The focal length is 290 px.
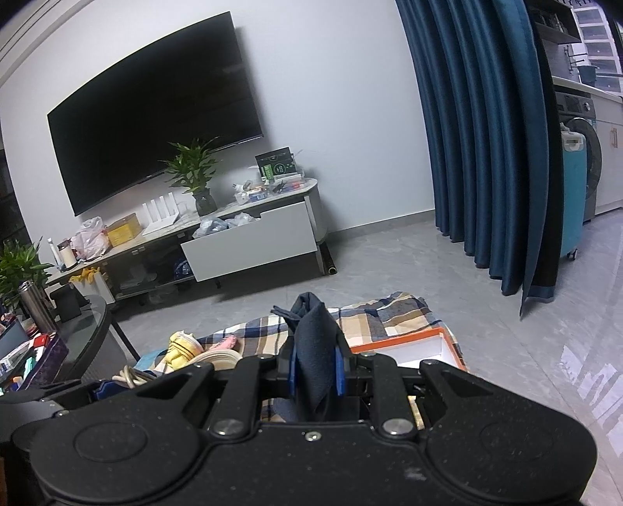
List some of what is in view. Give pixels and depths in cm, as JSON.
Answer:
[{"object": "dark navy cloth", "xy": [312, 350], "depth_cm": 10.6}, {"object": "dark round table", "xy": [78, 331], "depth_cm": 59.2}]

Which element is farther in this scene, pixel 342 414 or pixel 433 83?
pixel 433 83

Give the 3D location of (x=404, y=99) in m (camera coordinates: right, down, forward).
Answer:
(0.500, -0.961, 1.365)

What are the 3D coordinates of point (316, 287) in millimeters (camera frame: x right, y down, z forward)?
(7, 77, 1358)

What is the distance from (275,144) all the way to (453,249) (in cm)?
108.8

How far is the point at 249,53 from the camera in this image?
4.010ft

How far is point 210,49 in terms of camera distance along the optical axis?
1.117 meters

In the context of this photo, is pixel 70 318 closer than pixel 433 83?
Yes

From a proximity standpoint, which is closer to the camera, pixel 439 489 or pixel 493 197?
pixel 439 489

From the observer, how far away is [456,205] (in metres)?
1.278

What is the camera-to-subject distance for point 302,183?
4.432ft

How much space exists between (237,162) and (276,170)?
0.249 m

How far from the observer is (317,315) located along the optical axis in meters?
0.114

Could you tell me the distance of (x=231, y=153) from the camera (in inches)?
57.68

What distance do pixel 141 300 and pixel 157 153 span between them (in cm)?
92.1

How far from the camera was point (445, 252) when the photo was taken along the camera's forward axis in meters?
1.348

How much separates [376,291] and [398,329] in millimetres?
803

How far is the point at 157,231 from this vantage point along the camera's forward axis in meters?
1.359
